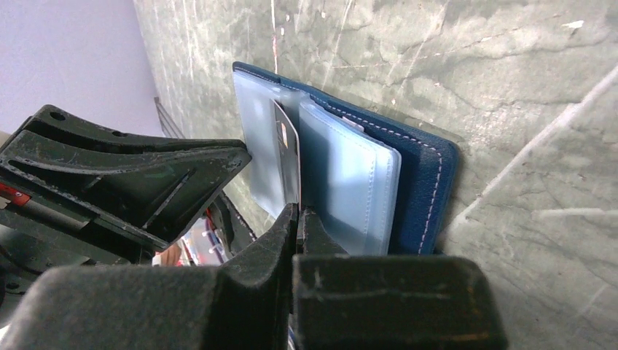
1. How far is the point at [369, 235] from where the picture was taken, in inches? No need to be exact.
5
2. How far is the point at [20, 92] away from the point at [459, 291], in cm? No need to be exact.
70
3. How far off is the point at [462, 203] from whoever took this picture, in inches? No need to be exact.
4
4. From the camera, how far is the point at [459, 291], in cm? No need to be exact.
3
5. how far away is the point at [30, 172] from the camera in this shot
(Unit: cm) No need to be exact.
16
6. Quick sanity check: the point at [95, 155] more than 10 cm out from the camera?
yes
